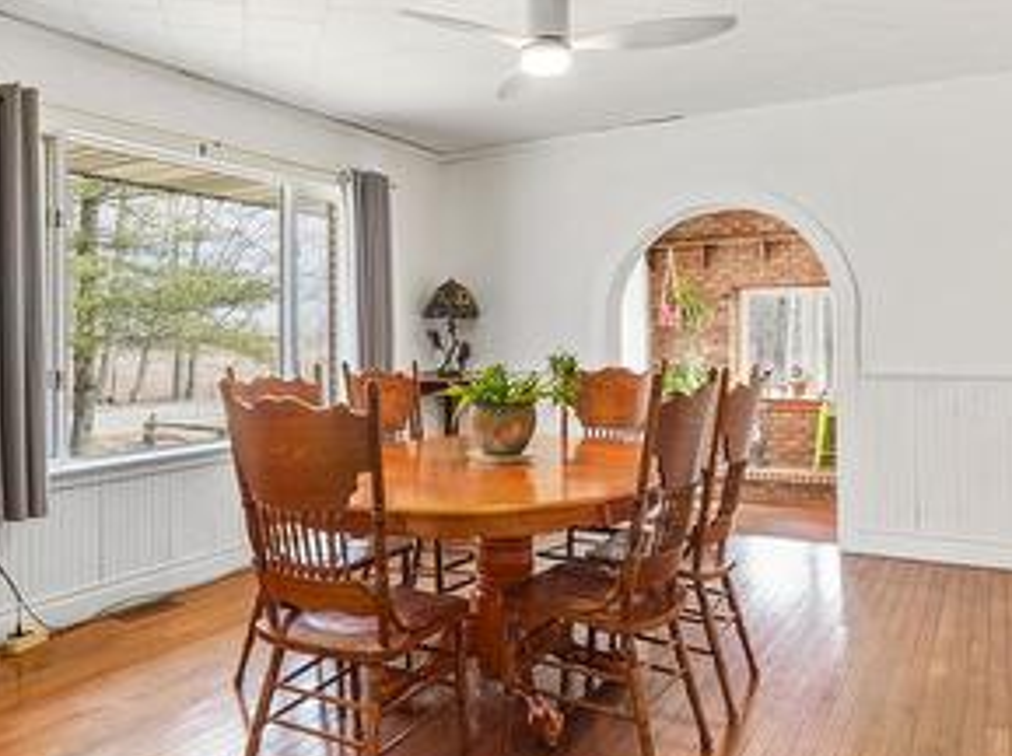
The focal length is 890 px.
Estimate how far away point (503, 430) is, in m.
2.937
